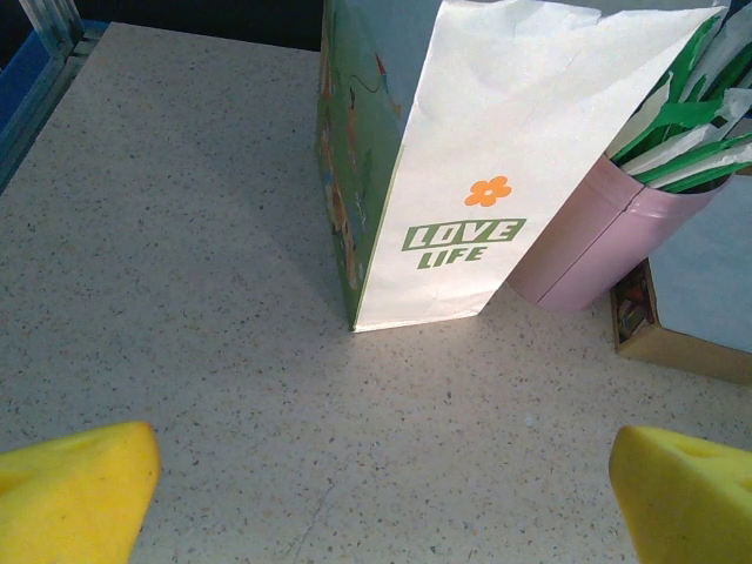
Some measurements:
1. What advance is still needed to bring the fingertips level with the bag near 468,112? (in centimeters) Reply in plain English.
Along where the gripper points, the separation between its tips and the bag near 468,112 is 13.1 centimeters.
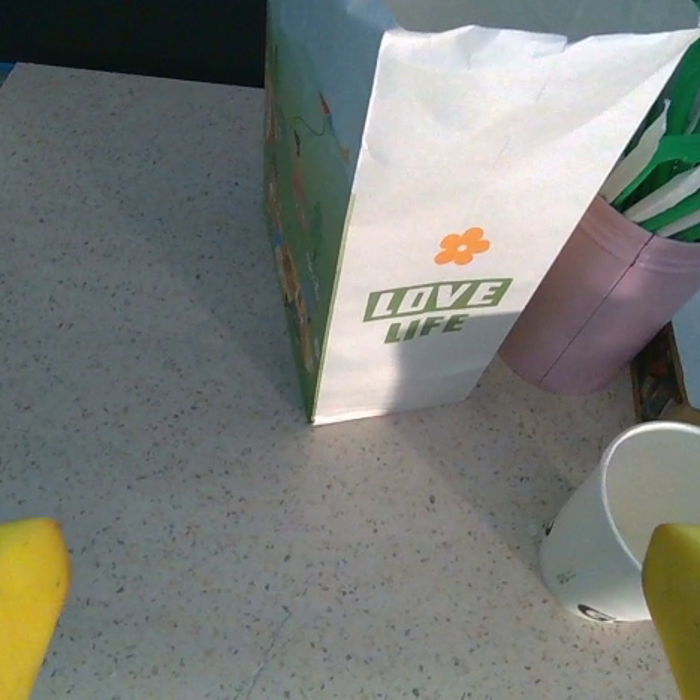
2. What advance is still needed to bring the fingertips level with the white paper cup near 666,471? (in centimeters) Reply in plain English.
Along where the gripper points, the separation between its tips and the white paper cup near 666,471 is 17.4 centimeters.
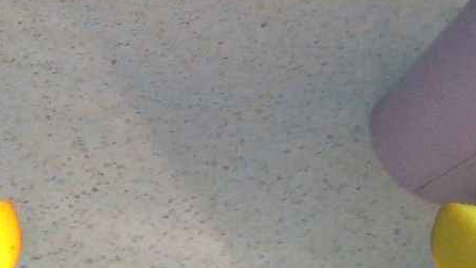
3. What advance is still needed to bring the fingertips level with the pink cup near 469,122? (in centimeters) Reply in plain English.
Along where the gripper points, the separation between its tips and the pink cup near 469,122 is 14.0 centimeters.
